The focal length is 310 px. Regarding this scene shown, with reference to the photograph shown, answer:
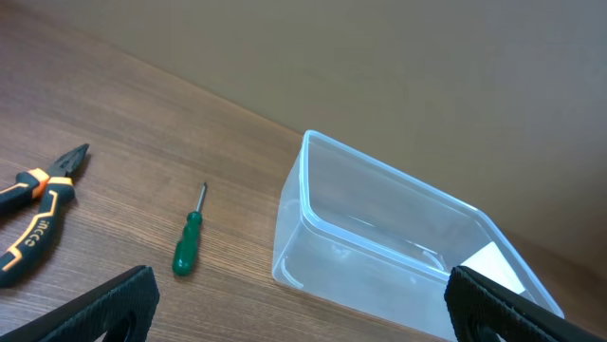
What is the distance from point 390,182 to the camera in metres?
0.41

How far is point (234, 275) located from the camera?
28.9 cm

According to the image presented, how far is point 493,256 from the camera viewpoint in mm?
413

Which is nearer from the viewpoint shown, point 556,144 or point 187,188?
point 187,188

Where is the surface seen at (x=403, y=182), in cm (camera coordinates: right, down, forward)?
(13.1, 1.4, 41.0)

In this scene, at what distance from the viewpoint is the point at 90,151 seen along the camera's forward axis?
0.33 metres

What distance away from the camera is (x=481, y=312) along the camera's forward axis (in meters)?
0.08

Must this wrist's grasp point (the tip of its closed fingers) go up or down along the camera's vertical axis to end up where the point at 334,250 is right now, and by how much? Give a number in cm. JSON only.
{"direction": "down", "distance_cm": 3.1}

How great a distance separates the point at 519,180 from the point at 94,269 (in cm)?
78.8

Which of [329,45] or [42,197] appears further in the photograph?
[329,45]

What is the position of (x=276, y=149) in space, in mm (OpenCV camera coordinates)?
(-49, -39, 528)

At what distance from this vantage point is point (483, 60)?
0.55m

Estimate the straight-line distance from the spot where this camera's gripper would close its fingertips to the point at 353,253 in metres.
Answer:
0.17

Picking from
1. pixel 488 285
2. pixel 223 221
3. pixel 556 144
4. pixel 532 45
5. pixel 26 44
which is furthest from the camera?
pixel 556 144

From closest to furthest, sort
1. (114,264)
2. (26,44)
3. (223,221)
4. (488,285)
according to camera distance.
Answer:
(488,285)
(114,264)
(223,221)
(26,44)

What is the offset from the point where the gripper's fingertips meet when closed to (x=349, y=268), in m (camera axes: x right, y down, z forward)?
(0.040, 0.050, 0.174)

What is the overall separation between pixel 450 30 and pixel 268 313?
0.53 metres

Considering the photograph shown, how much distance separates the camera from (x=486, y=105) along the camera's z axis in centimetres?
59.5

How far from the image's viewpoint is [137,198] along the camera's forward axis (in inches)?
12.07

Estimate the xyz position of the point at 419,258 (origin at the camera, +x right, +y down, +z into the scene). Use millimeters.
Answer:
(167, 126, 448)

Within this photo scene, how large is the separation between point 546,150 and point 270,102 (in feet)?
1.93

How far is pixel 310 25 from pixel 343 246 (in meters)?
0.42

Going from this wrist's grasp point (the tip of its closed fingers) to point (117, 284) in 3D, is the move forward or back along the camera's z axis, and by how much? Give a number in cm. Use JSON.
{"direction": "back", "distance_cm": 1.8}

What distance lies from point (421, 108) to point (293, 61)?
10.40 inches

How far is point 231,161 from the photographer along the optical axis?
1.436 feet

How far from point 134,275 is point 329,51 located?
0.53 m

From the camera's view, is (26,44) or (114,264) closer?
(114,264)
